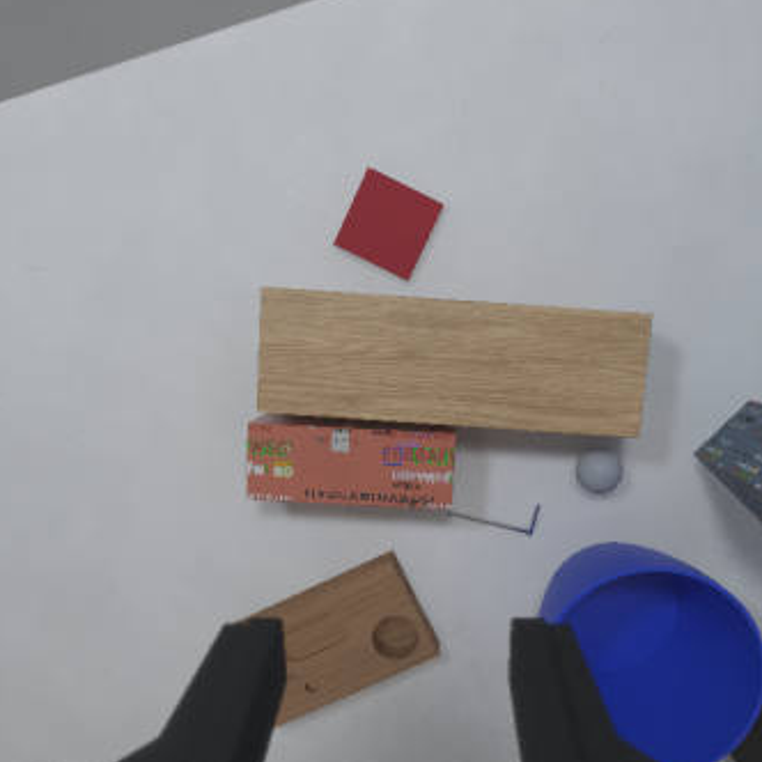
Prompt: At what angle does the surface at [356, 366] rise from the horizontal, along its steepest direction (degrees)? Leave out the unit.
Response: 0

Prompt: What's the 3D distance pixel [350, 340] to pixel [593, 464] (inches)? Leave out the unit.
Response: 7.4

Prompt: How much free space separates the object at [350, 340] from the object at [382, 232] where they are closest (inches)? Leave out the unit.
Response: 0.5

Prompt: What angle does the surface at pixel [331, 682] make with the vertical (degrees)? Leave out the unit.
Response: 90

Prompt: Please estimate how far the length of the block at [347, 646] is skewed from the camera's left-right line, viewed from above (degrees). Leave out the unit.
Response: 26

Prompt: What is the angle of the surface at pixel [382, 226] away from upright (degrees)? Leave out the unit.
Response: 90

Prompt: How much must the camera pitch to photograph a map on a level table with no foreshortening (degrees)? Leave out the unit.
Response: 7

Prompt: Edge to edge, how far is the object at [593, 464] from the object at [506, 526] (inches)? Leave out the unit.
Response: 1.3

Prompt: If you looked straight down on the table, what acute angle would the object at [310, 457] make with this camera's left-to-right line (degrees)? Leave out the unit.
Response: 2

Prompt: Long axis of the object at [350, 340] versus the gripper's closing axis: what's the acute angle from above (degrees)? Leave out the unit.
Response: 4

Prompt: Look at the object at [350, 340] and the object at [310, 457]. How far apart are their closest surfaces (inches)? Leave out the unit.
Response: 0.3

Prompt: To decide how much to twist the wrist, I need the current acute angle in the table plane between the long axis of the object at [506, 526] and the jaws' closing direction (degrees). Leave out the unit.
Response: 14

